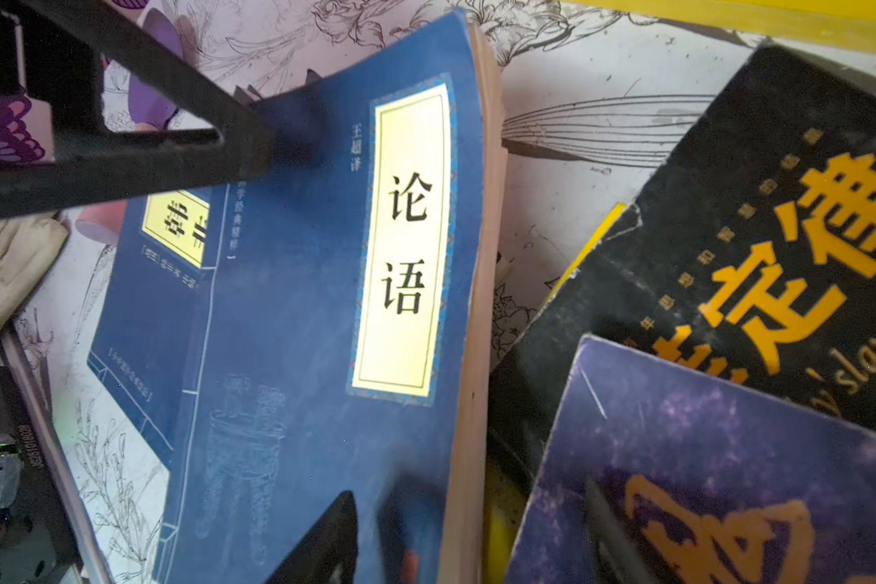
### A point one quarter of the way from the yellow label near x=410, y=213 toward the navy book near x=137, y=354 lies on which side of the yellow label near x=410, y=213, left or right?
Left.

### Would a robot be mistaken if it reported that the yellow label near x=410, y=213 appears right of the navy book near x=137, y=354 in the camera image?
No.

